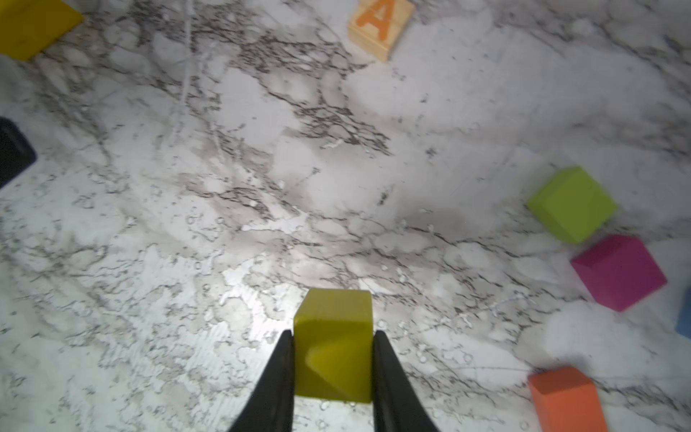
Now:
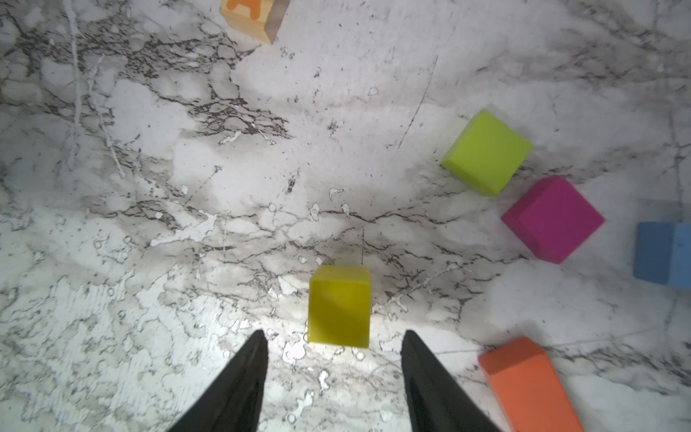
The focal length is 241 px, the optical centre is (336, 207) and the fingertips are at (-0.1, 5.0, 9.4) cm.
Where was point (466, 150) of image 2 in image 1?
[555, 198]
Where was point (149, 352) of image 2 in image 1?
[228, 325]
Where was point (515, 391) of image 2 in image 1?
[562, 410]
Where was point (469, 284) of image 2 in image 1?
[531, 314]
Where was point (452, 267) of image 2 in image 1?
[518, 296]
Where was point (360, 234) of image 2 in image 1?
[440, 254]
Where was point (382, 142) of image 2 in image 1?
[475, 175]
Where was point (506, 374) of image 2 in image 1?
[557, 395]
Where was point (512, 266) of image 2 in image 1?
[572, 304]
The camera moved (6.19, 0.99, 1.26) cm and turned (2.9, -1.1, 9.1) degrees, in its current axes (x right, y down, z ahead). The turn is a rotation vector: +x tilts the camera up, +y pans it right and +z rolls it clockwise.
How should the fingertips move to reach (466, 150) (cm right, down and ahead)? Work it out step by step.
In image 1: (555, 198)
Lens distortion: small
Without the rotation = (555, 198) rotated by (-2.9, 1.1, -9.1) degrees = (559, 175)
Shift in x = 559 - 466 = 93 px
Pixels from centre = 559 - 336 = 223 px
Depth = (focal length · move right - pixels from centre · move ahead) / shift = (241 · 6.19 - 223 · 1.26) / 93 = (1491.79 - 280.98) / 93 = 1210.81 / 93 = 13.0 cm
Right of the camera ≈ 7.0 cm
Down from the camera ≈ -2.9 cm
From the fingertips = (right, down, depth) - fingertips = (7.0, -2.9, 13.0) - (-0.1, 5.0, 9.4) = (7.1, -7.9, 3.6) cm
If I closed now, would that point be between the fingertips? no
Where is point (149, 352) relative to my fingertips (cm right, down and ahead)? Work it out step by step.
In image 1: (228, 325)
Lens distortion: small
Without the rotation = (228, 325) rotated by (-2.9, 1.1, -9.1) degrees = (252, 355)
Shift in x = 252 - 149 = 103 px
Pixels from centre = 252 - 336 = -84 px
Depth = (focal length · move right - pixels from centre · move ahead) / shift = (241 · 6.19 - (-84) · 1.26) / 103 = (1491.79 - (-105.84)) / 103 = 1597.63 / 103 = 15.5 cm
Right of the camera ≈ -12.0 cm
Down from the camera ≈ 8.8 cm
From the fingertips = (right, down, depth) - fingertips = (-12.0, 8.8, 15.5) - (-0.1, 5.0, 9.4) = (-11.9, 3.8, 6.1) cm
If I closed now, would that point be between the fingertips? no
